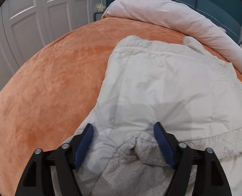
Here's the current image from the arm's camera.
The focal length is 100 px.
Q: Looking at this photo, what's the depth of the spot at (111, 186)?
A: ~2.8 inches
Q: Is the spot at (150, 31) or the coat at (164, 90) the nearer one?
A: the coat at (164, 90)
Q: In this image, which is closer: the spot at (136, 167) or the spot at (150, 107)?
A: the spot at (136, 167)
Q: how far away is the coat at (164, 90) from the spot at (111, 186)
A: ~4.9 inches
